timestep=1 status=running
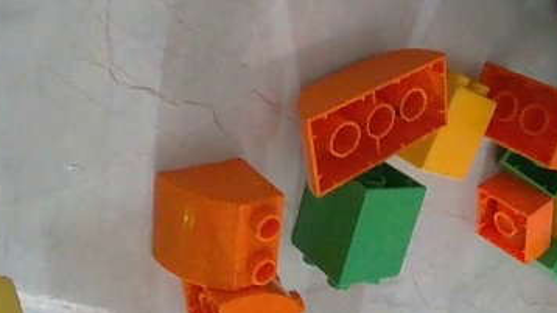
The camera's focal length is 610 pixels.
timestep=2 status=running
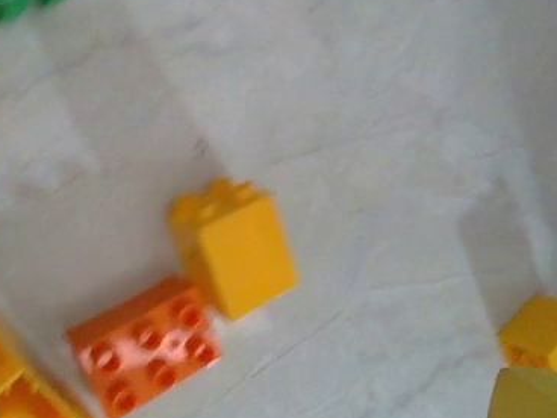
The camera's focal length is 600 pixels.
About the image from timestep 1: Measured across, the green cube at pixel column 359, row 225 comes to 1.7 inches.
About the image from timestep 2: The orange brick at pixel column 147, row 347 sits 8.2 inches from the camera.
